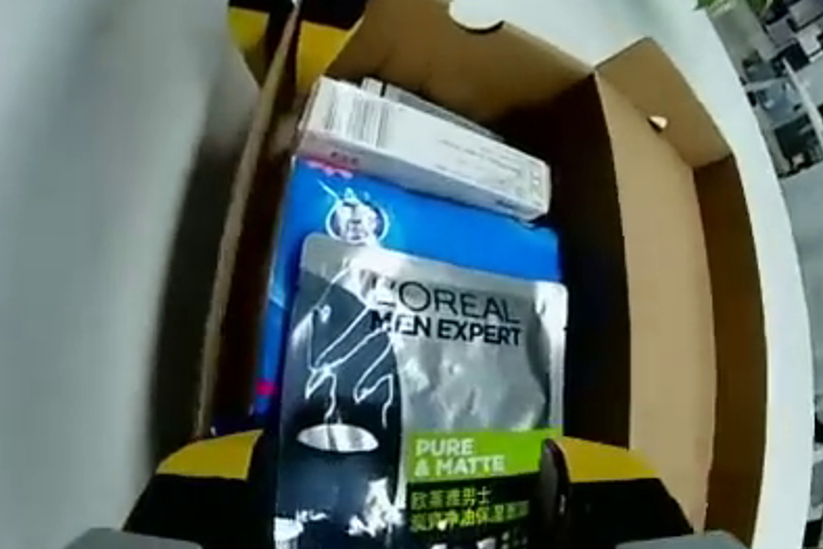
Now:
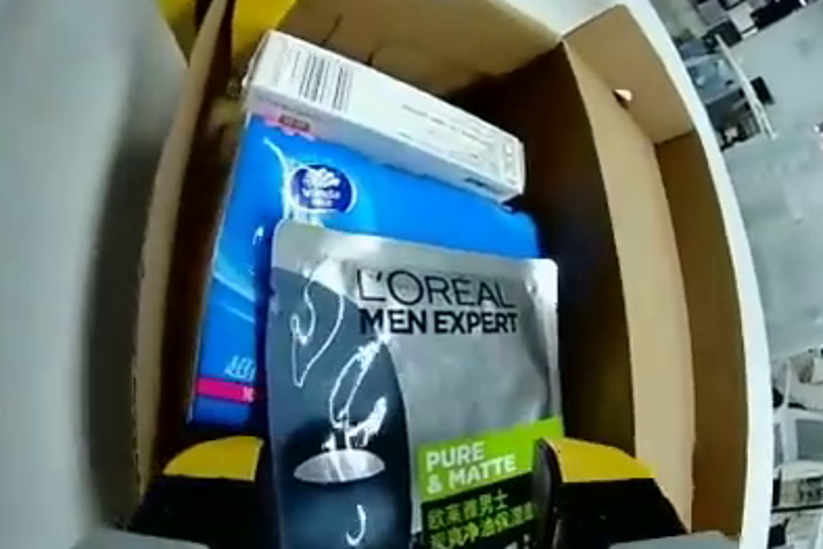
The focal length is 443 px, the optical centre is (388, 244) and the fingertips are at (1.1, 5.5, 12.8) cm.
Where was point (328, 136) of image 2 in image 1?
[369, 170]
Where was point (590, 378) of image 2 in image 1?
[597, 395]
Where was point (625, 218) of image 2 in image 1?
[642, 240]
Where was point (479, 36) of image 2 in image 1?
[515, 67]
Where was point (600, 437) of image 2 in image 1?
[608, 440]
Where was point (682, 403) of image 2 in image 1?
[698, 420]
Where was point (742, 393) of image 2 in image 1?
[761, 413]
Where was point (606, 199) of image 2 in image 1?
[621, 222]
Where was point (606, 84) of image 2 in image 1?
[641, 112]
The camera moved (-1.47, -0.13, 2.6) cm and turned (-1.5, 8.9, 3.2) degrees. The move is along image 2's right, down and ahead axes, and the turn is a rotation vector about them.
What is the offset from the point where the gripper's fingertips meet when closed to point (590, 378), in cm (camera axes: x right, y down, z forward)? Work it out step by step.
Same point in image 1: (597, 395)
Lens distortion: noticeable, but triangulation still works here
With the camera's turn undone = (597, 395) rotated by (1.5, -8.9, -3.2) degrees = (524, 365)
Shift in x = 524 - 590 = -66 px
Pixels from centre = 524 - 388 = 136 px
Depth = (focal length * move right - pixels from centre * move ahead) / shift = (443 * (-1.47) - 136 * 2.6) / (-66) = (-651.21 - 353.6) / (-66) = -1004.81 / (-66) = 15.2 cm
Right of the camera ~ 7.7 cm
Down from the camera ~ 5.2 cm
Offset = (right, down, depth) - fingertips = (7.7, 5.2, 15.2) - (1.1, 5.5, 12.8) = (6.6, -0.3, 2.4) cm
Would the fingertips close on that exact spot? no
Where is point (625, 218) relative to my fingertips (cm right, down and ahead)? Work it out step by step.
Same point in image 1: (642, 240)
Lens distortion: too large to triangulate
Depth by eye ~ 17.9 cm
Right of the camera ~ 10.7 cm
Down from the camera ~ -1.2 cm
Offset = (right, down, depth) - fingertips = (10.7, -1.2, 17.9) - (1.1, 5.5, 12.8) = (9.6, -6.7, 5.1) cm
Would the fingertips close on that exact spot? no
